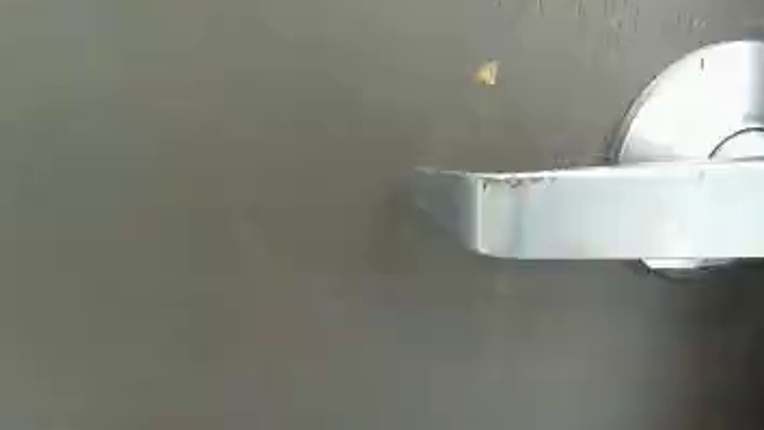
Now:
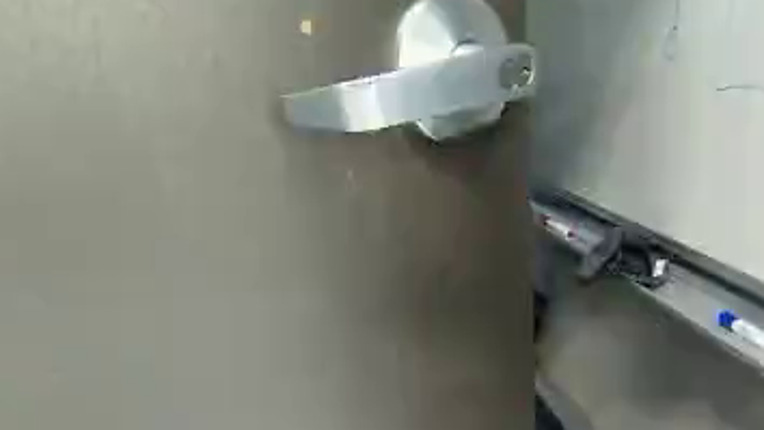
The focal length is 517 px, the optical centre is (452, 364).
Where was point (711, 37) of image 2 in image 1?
out of view
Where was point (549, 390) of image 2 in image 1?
out of view
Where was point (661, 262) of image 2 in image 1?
hidden
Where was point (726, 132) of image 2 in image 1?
out of view
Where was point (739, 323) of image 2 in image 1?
out of view
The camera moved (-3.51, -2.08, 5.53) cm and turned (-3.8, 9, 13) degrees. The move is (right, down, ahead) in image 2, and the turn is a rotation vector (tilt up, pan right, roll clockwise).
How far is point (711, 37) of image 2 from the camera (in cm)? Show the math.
Same point in image 1: out of view, so can't triangulate
Estimated depth ~ 64.8 cm
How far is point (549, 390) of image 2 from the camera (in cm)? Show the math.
Same point in image 1: out of view, so can't triangulate
Estimated depth ~ 150.3 cm
